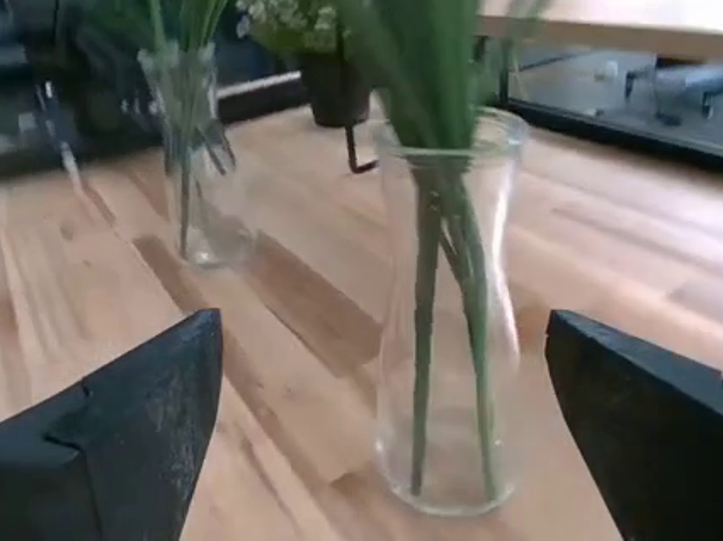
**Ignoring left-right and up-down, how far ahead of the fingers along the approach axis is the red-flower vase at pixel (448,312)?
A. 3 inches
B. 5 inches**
A.

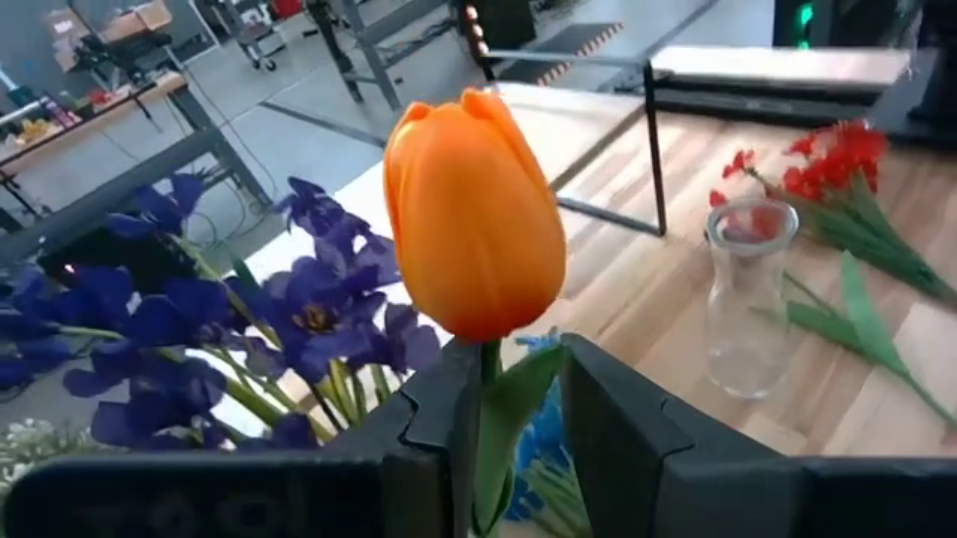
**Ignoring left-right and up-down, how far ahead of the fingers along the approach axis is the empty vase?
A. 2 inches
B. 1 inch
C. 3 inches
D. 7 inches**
D.

